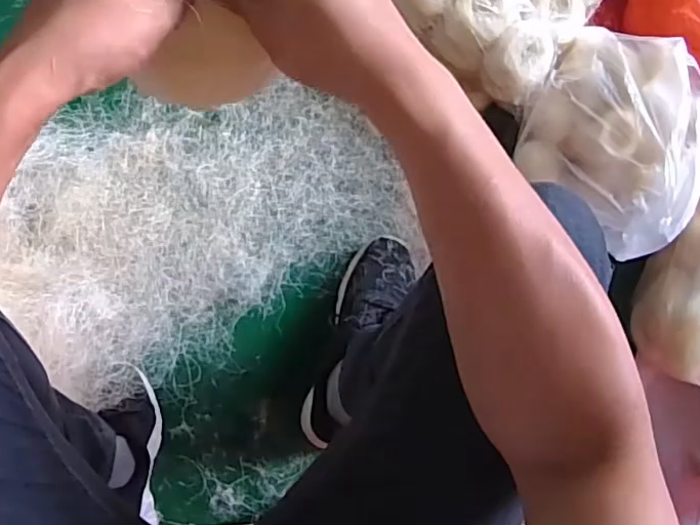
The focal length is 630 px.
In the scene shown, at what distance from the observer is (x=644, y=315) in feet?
3.015

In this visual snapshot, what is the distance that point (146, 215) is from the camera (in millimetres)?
797

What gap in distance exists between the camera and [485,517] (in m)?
0.407

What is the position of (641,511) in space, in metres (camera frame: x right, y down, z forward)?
(0.158, 0.132, 0.284)

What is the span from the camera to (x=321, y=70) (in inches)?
12.11

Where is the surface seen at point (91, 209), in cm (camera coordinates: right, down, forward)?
(-33.3, -6.5, 76.4)

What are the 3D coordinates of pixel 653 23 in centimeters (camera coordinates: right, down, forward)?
(52.6, -34.3, 90.1)

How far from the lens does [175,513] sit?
2.653 feet

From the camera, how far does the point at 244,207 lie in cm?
82.4

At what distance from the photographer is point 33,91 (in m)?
0.248

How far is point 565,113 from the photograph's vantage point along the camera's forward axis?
0.830m

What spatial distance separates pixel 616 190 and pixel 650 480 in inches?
23.73

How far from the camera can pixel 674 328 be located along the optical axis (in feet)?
2.734
